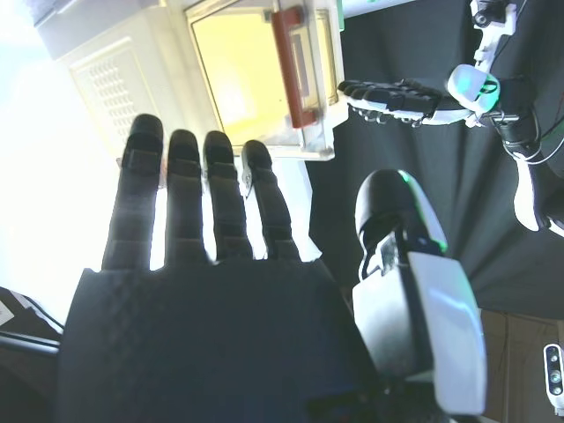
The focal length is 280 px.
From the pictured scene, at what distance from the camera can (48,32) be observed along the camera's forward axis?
0.715 ft

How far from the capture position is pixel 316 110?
0.681ft

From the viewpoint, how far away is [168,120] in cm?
20.7
